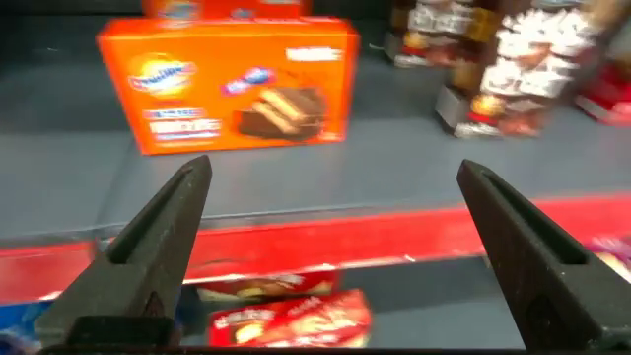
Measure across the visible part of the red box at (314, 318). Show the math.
Physical size ≈ 25.5 cm
Edges: (211, 318), (371, 318)
Size in pixels = 371 − 211 = 160 px
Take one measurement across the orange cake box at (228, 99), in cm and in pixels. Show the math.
Physical size ≈ 10.4 cm
Edges: (228, 21), (229, 148)
Size in pixels = √((229 − 228)² + (148 − 21)²) = 127 px
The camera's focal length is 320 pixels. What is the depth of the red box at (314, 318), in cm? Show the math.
Depth = focal length × physical size ÷ size in pixels = 320 × 25.5 ÷ 160 = 51.0 cm
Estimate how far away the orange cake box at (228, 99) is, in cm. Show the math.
Depth = focal length × physical size ÷ size in pixels = 320 × 10.4 ÷ 127 = 26.2 cm
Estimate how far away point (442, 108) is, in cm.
33.4
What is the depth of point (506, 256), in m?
0.093
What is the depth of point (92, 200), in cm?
24.2
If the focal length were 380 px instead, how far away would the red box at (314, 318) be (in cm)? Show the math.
Depth = focal length × physical size ÷ size in pixels = 380 × 25.5 ÷ 160 = 60.6 cm
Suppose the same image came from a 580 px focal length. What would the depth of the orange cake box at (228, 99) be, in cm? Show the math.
Depth = focal length × physical size ÷ size in pixels = 580 × 10.4 ÷ 127 = 47.5 cm
